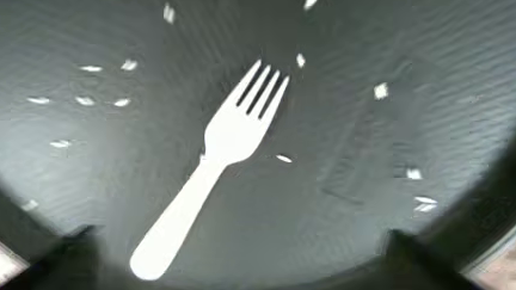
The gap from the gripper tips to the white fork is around 11.2 centimeters.
